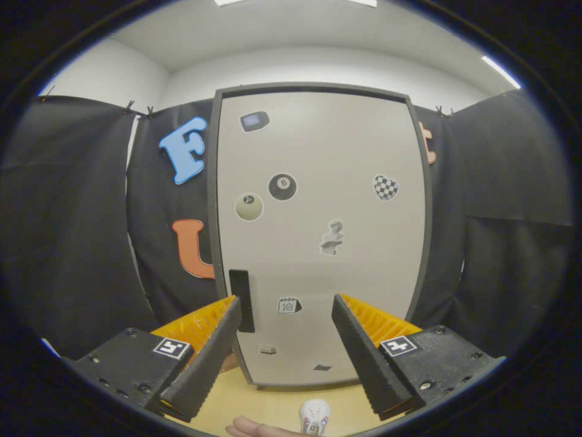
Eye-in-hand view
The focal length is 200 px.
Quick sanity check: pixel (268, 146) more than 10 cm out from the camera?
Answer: Yes
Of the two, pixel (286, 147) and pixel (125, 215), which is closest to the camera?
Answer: Pixel (286, 147)
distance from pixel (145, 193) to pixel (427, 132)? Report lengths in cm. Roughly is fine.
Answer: 160 cm
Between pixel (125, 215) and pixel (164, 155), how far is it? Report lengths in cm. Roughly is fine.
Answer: 40 cm
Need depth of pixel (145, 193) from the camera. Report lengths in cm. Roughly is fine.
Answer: 80 cm
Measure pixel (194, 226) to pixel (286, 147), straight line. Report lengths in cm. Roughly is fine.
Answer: 66 cm
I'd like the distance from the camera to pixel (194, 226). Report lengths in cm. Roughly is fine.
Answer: 79 cm
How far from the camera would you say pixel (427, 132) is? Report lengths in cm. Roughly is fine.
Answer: 86 cm
